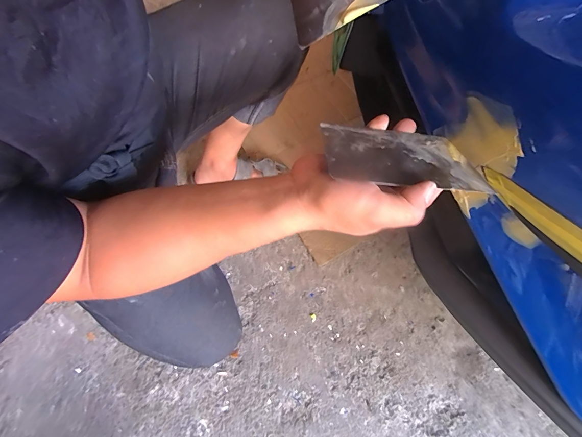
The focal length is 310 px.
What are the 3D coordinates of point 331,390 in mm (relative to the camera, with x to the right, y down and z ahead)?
(80, 345, 610)

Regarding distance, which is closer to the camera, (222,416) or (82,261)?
(82,261)

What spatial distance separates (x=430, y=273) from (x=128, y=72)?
0.45 metres

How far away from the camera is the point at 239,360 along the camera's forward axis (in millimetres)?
629

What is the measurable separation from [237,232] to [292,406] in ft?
1.66

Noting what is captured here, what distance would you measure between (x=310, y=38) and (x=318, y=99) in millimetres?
681

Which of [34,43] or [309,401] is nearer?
[34,43]

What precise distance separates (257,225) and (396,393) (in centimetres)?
56.0

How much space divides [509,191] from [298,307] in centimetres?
49.5

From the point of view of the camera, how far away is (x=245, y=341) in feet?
2.11

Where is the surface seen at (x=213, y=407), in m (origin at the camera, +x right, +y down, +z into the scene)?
(-0.151, 0.368, 0.593)

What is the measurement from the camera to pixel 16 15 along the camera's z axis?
0.18 metres

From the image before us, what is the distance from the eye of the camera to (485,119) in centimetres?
26.2

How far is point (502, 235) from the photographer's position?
1.025 ft

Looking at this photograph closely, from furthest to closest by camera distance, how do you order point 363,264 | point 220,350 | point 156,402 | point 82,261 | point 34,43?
point 363,264
point 156,402
point 220,350
point 82,261
point 34,43

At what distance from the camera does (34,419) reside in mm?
584

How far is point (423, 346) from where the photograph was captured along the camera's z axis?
2.130 ft

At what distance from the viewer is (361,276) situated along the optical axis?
0.71 m

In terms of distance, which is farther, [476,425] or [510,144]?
[476,425]

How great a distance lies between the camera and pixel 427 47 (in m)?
0.35

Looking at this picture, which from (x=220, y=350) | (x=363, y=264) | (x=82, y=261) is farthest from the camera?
(x=363, y=264)

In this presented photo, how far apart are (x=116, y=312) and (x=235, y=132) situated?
375mm

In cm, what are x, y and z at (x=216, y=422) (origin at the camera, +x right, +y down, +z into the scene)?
(-14.2, 39.1, 58.5)
